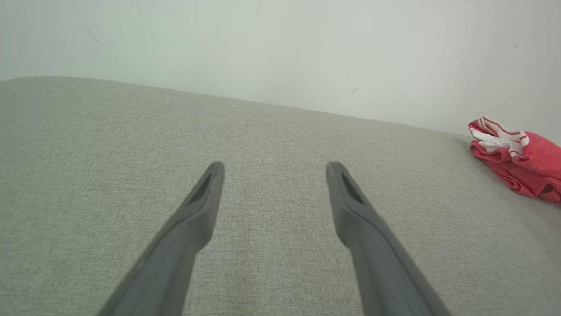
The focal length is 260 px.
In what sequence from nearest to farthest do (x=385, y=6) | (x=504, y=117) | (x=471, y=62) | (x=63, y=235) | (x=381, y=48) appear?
(x=63, y=235), (x=385, y=6), (x=381, y=48), (x=471, y=62), (x=504, y=117)

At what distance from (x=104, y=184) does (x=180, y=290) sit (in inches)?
7.28

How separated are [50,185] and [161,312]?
209 millimetres

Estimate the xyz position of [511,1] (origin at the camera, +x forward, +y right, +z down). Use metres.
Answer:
(0.542, 0.517, -0.348)

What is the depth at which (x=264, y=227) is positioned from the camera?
0.209m

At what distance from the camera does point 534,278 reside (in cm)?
24.6

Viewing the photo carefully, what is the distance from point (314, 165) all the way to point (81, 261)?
21.7 cm

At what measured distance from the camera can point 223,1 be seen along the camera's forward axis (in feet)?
1.509

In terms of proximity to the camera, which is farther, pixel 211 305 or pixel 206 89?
pixel 206 89

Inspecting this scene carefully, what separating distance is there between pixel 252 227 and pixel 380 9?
52.3 centimetres

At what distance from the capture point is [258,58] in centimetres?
53.0

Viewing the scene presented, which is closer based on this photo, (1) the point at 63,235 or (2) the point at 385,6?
(1) the point at 63,235

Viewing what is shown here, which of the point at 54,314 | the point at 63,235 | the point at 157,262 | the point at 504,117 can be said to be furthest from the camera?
the point at 504,117

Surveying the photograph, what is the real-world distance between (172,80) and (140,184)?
15.04 inches

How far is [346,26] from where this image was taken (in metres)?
0.521

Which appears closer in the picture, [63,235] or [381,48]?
[63,235]

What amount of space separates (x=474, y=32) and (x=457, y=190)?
46.8 cm

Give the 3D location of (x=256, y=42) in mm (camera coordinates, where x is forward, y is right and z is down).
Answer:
(511, -50, -237)

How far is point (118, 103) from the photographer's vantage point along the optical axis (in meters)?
0.313

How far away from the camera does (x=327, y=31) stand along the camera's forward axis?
521 millimetres

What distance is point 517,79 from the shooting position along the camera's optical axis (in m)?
0.663

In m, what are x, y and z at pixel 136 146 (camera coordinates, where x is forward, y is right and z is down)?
(0.251, -0.145, -0.011)

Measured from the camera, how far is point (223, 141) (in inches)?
11.39
